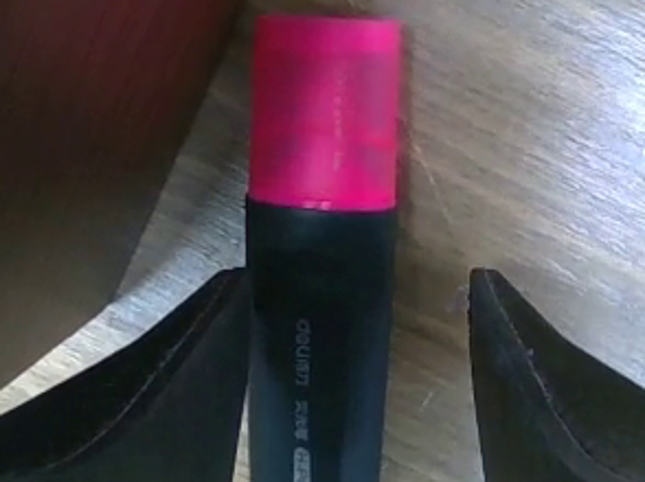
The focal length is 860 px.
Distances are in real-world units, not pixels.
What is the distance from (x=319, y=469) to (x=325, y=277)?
37 mm

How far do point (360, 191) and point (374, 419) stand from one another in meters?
0.044

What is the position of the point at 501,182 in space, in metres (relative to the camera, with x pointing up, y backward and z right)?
(0.011, -0.157, 0.033)

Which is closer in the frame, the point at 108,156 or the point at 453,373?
the point at 108,156

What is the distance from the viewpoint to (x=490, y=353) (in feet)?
0.374

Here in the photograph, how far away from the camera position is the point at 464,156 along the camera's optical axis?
0.516ft

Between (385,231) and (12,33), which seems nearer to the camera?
(12,33)

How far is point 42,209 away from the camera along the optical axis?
0.116m

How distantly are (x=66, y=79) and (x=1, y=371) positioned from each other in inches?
2.08

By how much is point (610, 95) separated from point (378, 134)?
0.143 ft

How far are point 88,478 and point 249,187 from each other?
84 mm

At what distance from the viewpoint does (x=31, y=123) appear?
0.099 m

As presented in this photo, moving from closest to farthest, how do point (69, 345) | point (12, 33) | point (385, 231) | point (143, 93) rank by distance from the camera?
point (12, 33), point (143, 93), point (385, 231), point (69, 345)

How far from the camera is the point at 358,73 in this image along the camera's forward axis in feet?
0.465

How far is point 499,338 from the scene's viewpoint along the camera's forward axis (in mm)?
111

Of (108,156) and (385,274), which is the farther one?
(385,274)

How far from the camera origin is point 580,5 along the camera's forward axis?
0.148 m

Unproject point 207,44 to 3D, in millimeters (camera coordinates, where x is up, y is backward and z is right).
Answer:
(34, -148, -20)

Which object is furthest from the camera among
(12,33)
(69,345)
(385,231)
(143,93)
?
(69,345)

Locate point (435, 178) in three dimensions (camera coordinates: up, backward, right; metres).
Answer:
(0.012, -0.159, 0.021)

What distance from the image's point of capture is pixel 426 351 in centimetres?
16.7

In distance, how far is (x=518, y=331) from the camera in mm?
110

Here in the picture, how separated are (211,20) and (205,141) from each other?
0.028 meters
